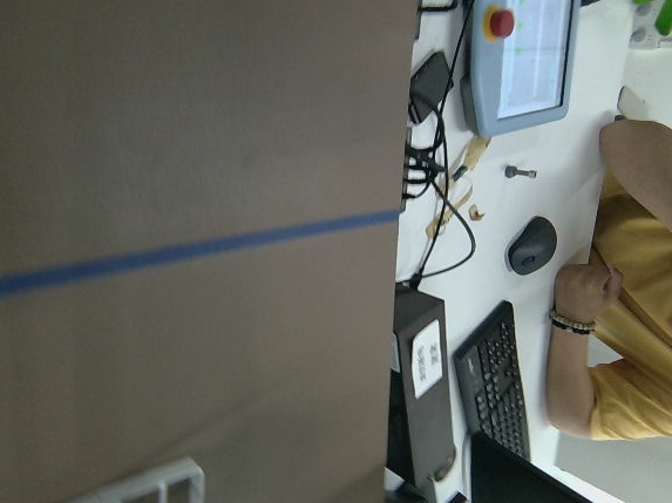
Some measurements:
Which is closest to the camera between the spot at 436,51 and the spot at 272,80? The spot at 272,80.
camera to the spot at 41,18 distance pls 252 mm.
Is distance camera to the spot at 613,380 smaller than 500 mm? No.
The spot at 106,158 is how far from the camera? 287 mm.
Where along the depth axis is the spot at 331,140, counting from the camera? 389 mm.
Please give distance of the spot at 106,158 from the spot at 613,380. 1032 mm.
